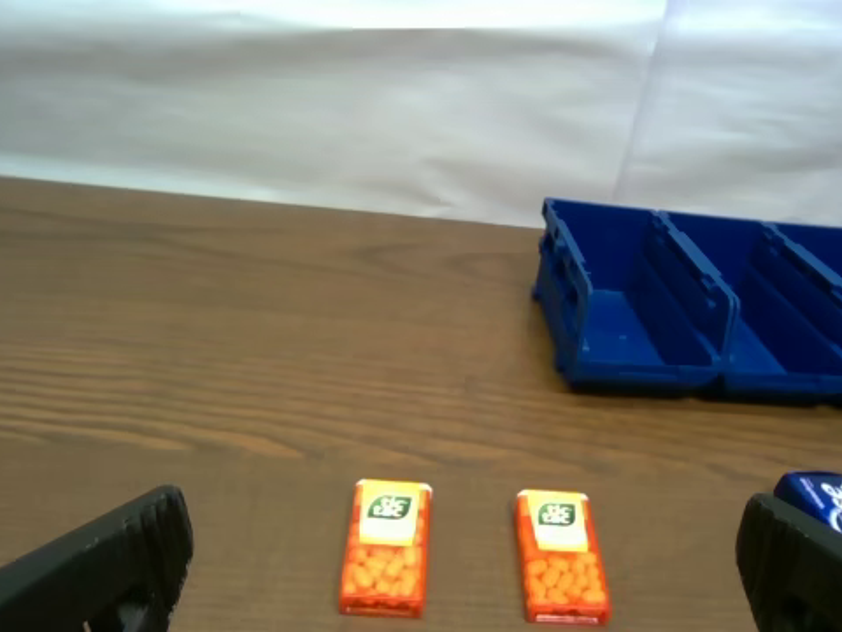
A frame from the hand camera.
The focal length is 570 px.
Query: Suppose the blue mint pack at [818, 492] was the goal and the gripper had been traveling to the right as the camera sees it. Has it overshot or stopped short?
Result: Stopped short
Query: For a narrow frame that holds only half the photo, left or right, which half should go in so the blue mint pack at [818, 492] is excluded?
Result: Left
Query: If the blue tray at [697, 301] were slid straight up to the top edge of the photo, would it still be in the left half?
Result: No
